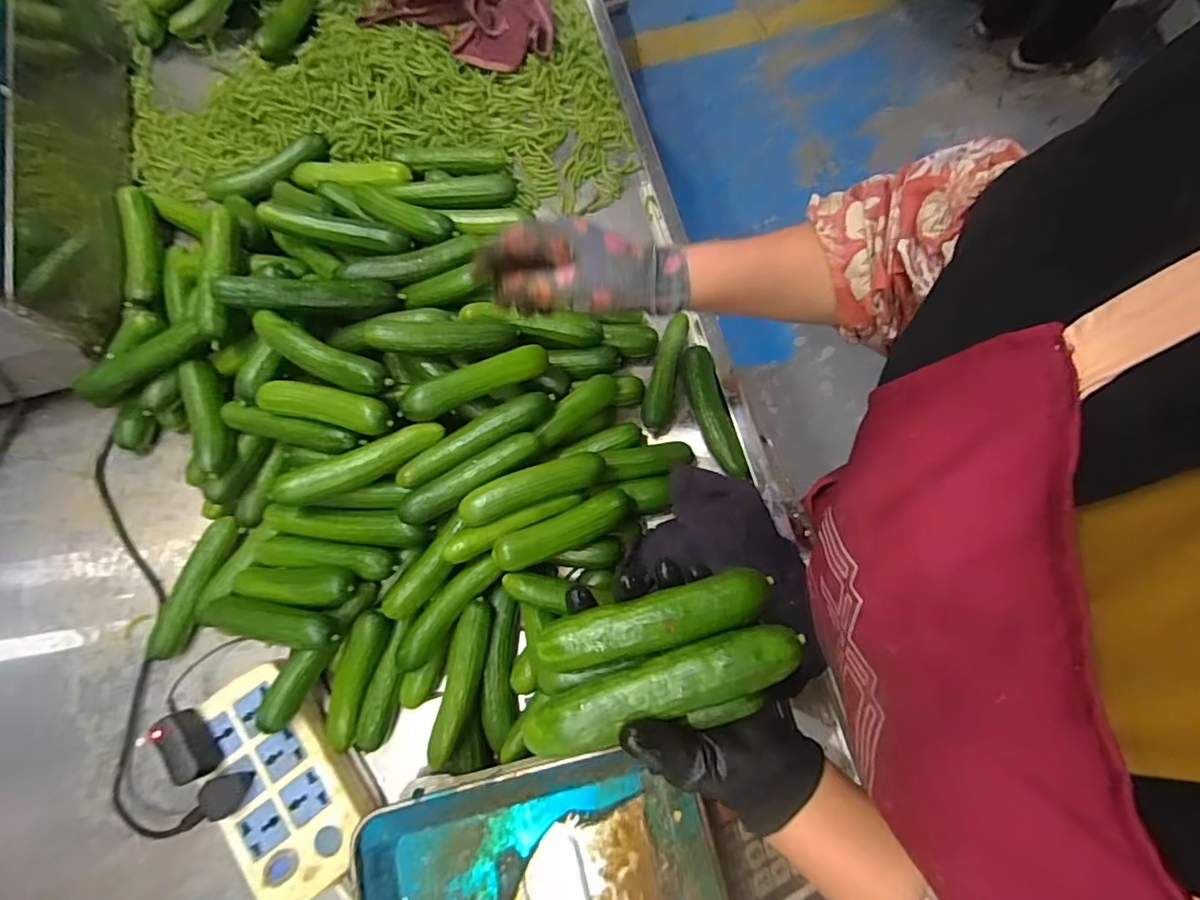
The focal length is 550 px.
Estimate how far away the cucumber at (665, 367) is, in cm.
55.9
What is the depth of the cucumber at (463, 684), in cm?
46.5
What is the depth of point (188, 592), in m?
0.50
